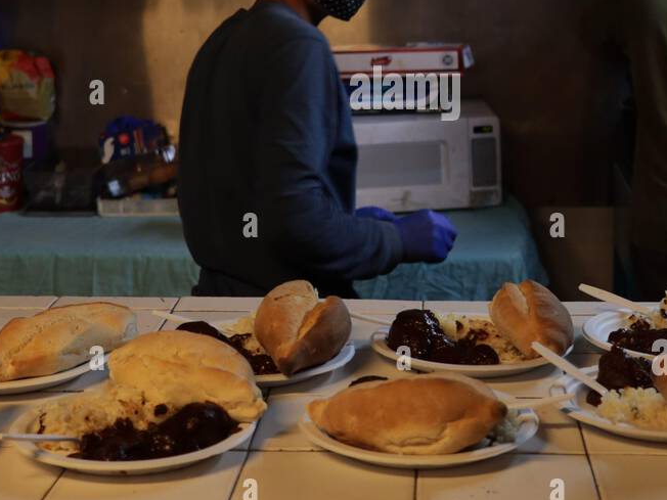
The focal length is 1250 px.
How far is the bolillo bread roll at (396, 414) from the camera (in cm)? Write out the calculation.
Opposite edges: (307, 413), (508, 413)
Real size across the view: about 24.1 cm
Size in the image = 508 - 307 = 201 px
Depth = focal length * real size / size in the image = 1250 * 24.1 / 201 = 149.9 cm
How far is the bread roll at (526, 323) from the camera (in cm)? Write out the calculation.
Opposite edges: (490, 319), (572, 320)
Real size across the view: about 11.9 cm
Size in the image = sqrt((572 - 490)^2 + (320 - 319)^2) = 82 px
Depth = focal length * real size / size in the image = 1250 * 11.9 / 82 = 181.4 cm
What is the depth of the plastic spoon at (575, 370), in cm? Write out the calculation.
Opposite edges: (531, 344), (607, 394)
Real size across the view: about 12.1 cm
Size in the image = sqrt((607 - 531)^2 + (394 - 344)^2) = 91 px
Depth = focal length * real size / size in the image = 1250 * 12.1 / 91 = 166.2 cm
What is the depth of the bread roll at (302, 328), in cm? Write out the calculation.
Opposite edges: (252, 326), (352, 326)
Real size across the view: about 14.1 cm
Size in the image = 352 - 252 = 100 px
Depth = focal length * real size / size in the image = 1250 * 14.1 / 100 = 176.2 cm
